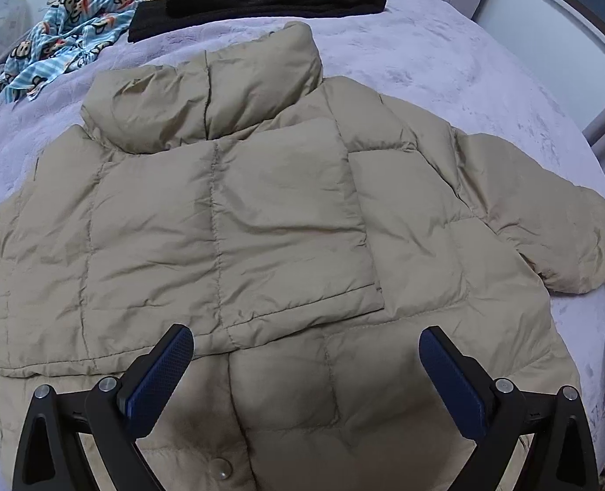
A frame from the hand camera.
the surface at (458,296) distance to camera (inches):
5.9
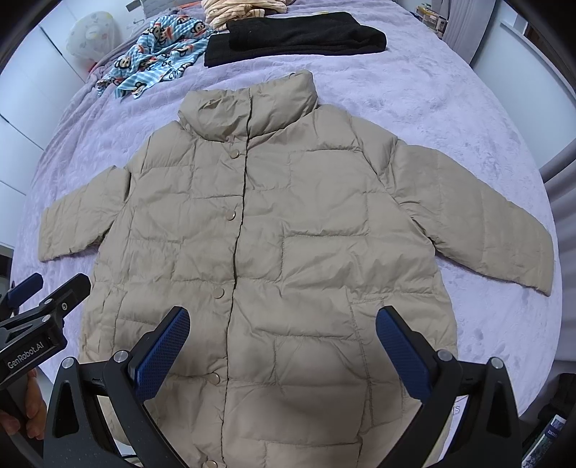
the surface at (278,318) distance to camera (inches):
8.7
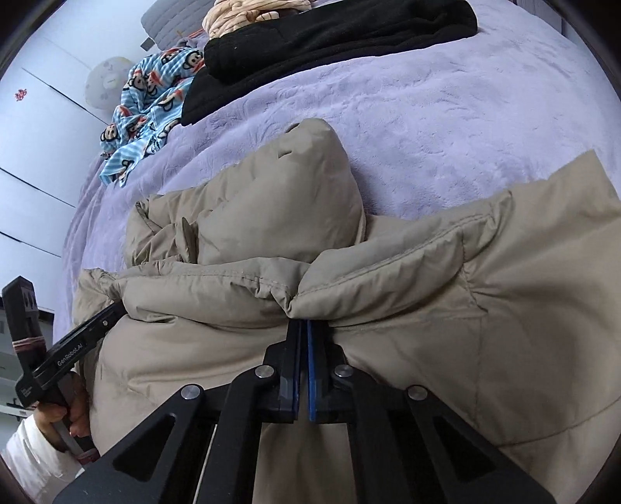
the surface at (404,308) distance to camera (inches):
4.3
